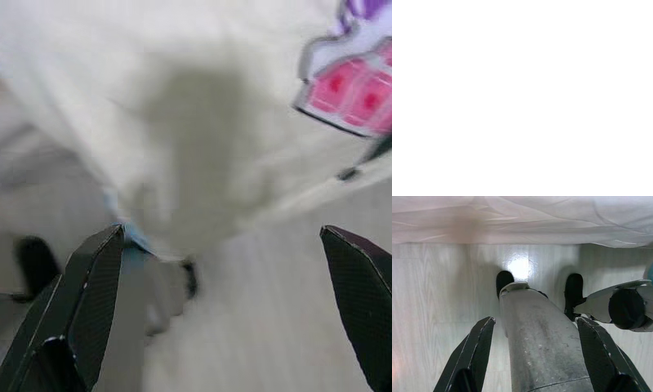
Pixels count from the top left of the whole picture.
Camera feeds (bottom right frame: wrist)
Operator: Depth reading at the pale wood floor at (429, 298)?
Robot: ~60.1 centimetres
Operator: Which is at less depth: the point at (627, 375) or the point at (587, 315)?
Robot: the point at (627, 375)
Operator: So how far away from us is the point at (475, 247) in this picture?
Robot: ~59.1 centimetres
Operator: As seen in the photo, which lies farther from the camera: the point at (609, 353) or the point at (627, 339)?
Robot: the point at (627, 339)
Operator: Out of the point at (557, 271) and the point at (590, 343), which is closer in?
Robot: the point at (590, 343)
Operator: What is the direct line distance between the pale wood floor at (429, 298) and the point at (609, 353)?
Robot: ~64.9 centimetres
